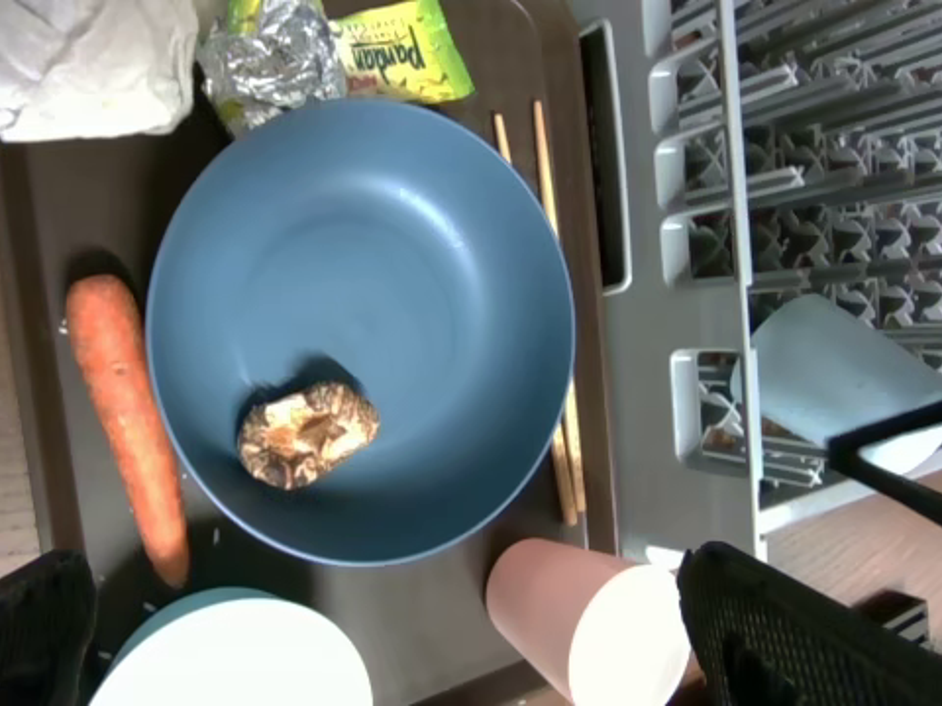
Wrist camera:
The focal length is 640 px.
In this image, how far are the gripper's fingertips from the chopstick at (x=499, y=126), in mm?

It measures 307 millimetres.

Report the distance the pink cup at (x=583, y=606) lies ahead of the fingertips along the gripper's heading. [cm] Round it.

The pink cup at (x=583, y=606): 13 centimetres.

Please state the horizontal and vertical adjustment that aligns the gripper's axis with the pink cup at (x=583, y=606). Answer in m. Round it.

You'd move 0.09 metres to the right and 0.15 metres down.

